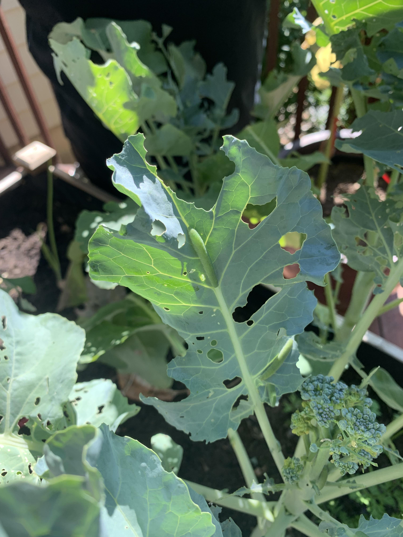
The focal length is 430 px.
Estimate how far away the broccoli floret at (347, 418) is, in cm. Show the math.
Opposite edges: (342, 382), (342, 475)
Real size ≈ 3.9 cm
Apparent size = 475 − 382 = 93 px
Distance from the camera = focal length × real size / apparent size = 430 × 3.9 / 93 = 18.0 cm
